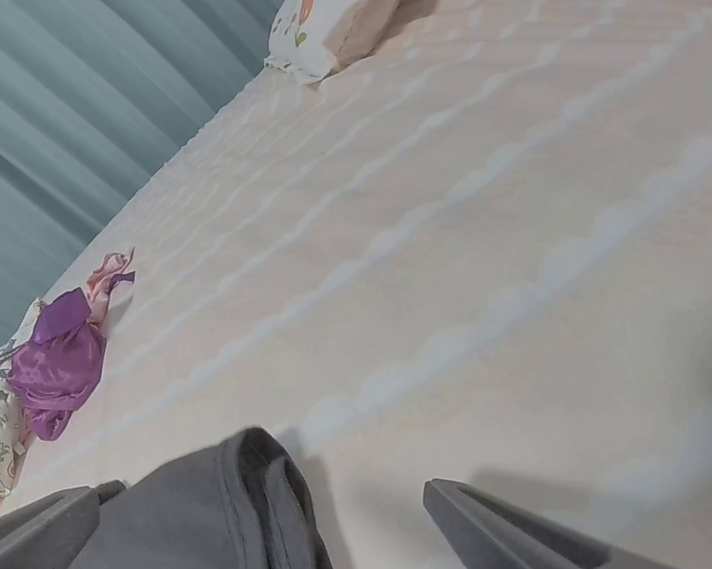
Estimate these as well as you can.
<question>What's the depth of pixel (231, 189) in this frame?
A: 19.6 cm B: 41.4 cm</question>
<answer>B: 41.4 cm</answer>
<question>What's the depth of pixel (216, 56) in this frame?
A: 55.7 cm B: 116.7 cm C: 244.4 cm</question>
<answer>B: 116.7 cm</answer>
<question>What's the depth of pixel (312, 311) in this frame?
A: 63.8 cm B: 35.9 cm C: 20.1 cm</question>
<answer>C: 20.1 cm</answer>
